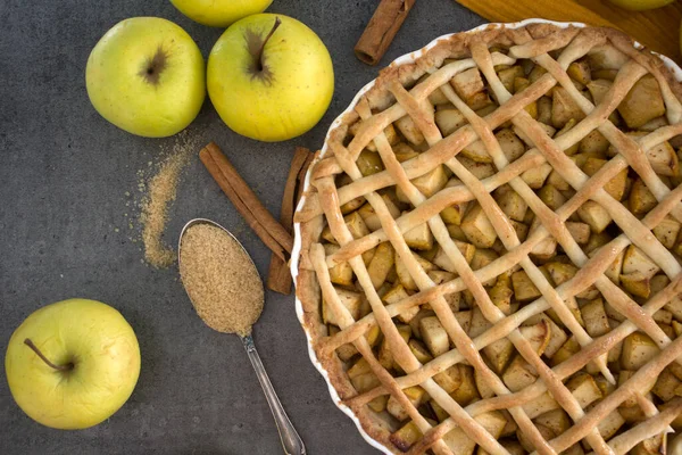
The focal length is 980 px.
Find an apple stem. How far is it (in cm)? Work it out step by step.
Position in the image: (265, 42)
Edge pixels: (258, 69), (277, 17)
Span in the image = √((277 - 258)² + (69 - 17)²) = 55 px
Physical span ≈ 2.9 cm
Depth = focal length × physical span / span in the image = 980 × 2.9 / 55 = 51.7 cm
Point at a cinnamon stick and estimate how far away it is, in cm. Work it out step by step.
Position in the image: (287, 221)
Edge pixels: (276, 291), (299, 147)
Span in the image = √((299 - 276)² + (291 - 147)²) = 146 px
Physical span ≈ 8.2 cm
Depth = focal length × physical span / span in the image = 980 × 8.2 / 146 = 55.0 cm
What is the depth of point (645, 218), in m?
0.463
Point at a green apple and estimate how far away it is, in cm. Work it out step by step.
Position in the image: (73, 363)
Edge pixels: (13, 395), (133, 332)
Span in the image = √((133 - 13)² + (395 - 332)²) = 136 px
Physical span ≈ 7.2 cm
Depth = focal length × physical span / span in the image = 980 × 7.2 / 136 = 51.9 cm
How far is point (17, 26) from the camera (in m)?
0.571
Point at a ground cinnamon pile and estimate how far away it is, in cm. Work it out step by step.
Position in the image: (161, 204)
Edge pixels: (149, 263), (180, 137)
Span in the image = √((180 - 149)² + (263 - 137)²) = 130 px
Physical span ≈ 7.4 cm
Depth = focal length × physical span / span in the image = 980 × 7.4 / 130 = 55.8 cm
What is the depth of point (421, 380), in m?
0.469
